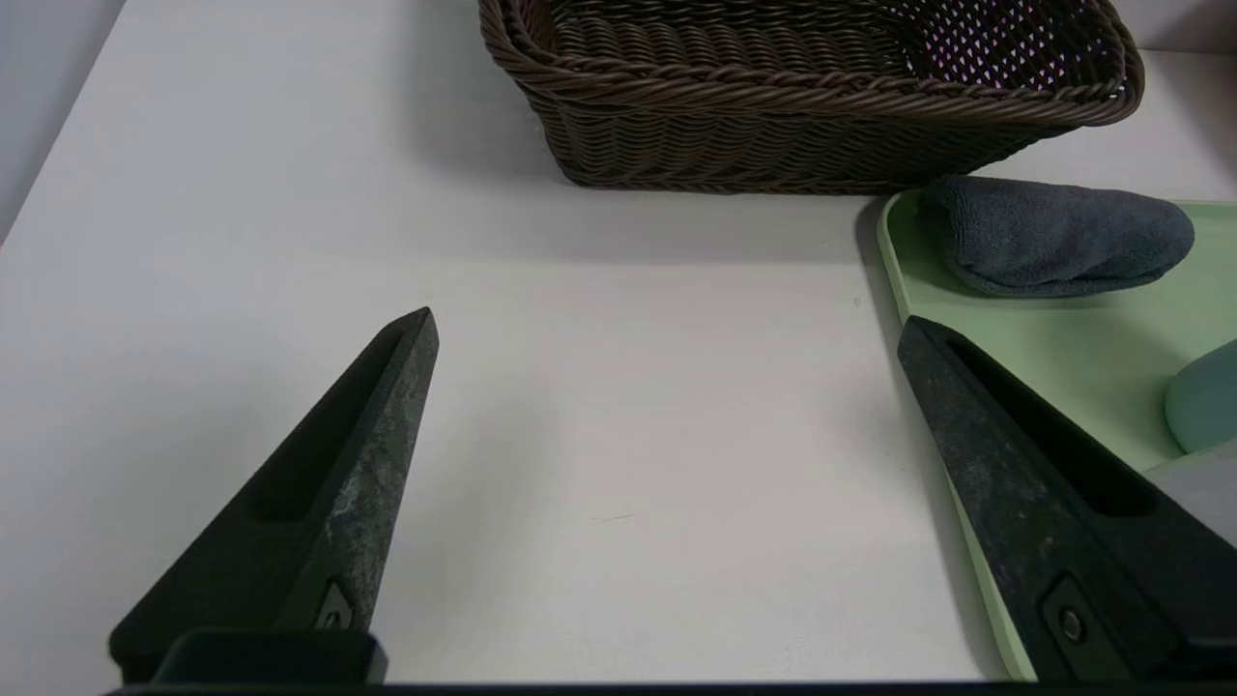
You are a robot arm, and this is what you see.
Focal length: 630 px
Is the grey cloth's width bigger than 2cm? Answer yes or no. Yes.
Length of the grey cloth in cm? About 12.7cm.
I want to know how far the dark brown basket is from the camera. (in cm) About 28.0cm.
